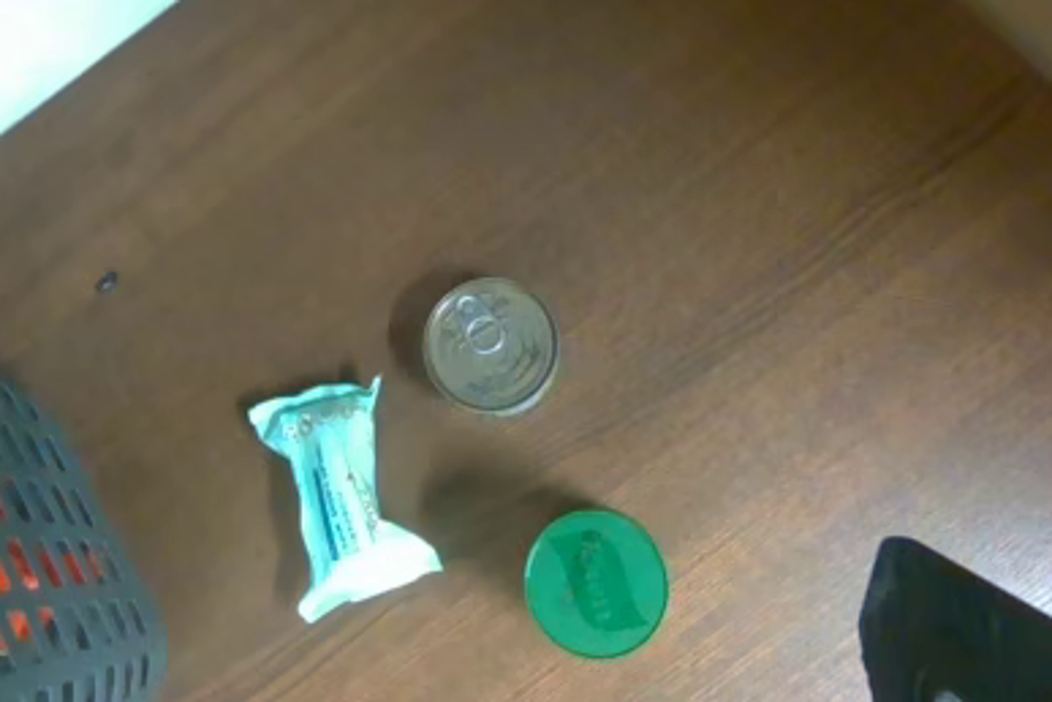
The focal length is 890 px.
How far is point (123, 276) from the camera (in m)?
0.579
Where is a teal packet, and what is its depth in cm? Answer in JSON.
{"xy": [371, 556], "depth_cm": 45.6}
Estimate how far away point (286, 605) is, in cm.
50.5
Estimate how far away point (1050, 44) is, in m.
0.499
